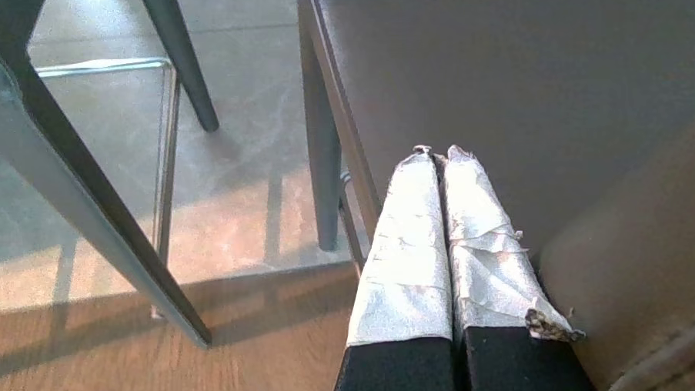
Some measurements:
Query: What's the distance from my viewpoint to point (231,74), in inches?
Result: approximately 44.1 in
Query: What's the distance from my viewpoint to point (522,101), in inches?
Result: approximately 9.1 in
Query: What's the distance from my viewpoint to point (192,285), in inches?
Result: approximately 33.5 in
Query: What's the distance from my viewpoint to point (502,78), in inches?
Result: approximately 9.2 in
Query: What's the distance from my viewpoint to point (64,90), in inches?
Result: approximately 42.8 in
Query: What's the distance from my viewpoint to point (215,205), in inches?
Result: approximately 36.8 in
